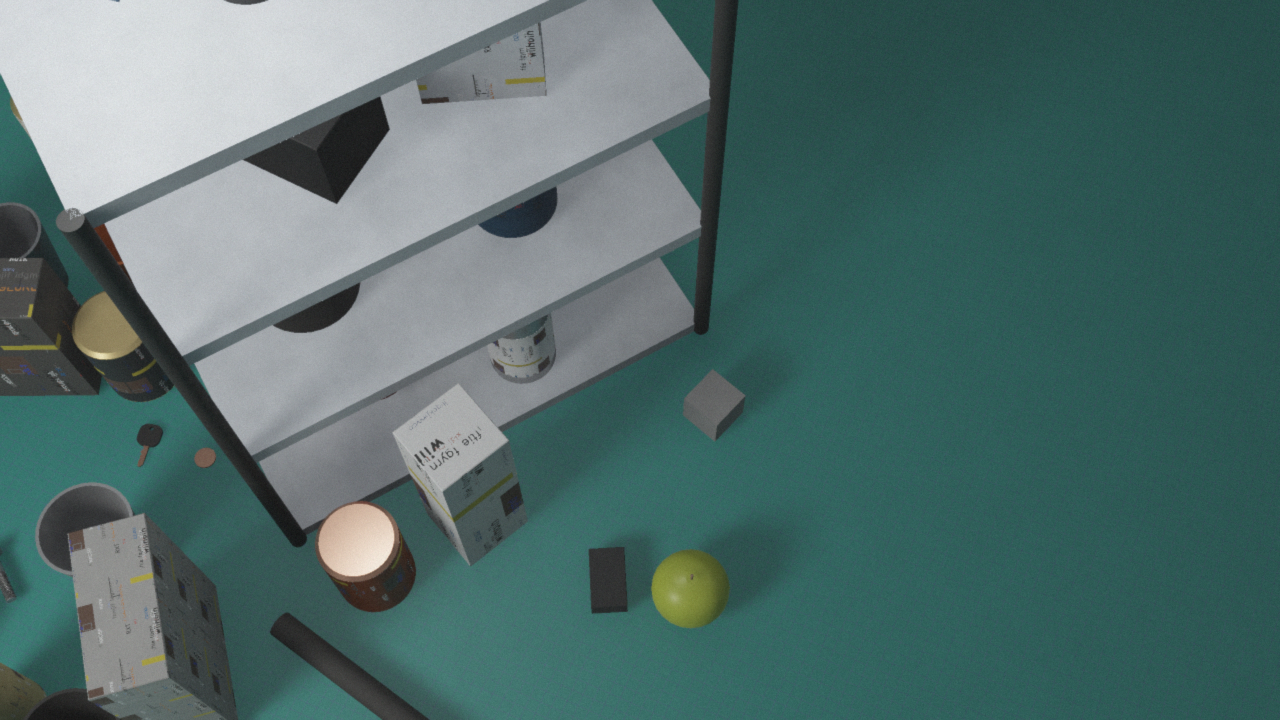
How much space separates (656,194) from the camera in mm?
1289

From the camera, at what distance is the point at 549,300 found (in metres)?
1.244

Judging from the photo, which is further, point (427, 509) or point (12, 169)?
point (12, 169)

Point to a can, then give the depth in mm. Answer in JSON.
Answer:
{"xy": [365, 556], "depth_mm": 1254}

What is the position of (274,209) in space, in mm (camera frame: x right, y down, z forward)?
(-269, -111, 1058)

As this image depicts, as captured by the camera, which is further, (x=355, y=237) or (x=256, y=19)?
(x=355, y=237)

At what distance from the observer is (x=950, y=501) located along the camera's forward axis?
4.558ft

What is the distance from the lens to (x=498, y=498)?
1276 mm

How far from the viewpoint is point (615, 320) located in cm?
145.4

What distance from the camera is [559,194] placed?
1.289m

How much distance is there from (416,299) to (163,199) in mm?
251

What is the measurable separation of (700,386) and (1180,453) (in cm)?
47.6

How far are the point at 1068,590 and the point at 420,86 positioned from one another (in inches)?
29.89

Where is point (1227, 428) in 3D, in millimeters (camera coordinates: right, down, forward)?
(581, 68, 1420)

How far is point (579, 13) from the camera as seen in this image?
3.714 feet

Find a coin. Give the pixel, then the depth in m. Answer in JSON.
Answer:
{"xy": [205, 457], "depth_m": 1.409}

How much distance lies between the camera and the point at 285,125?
861 millimetres

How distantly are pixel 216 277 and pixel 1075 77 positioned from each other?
100.2 centimetres

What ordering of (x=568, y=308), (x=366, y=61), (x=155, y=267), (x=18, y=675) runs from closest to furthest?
(x=366, y=61)
(x=155, y=267)
(x=18, y=675)
(x=568, y=308)
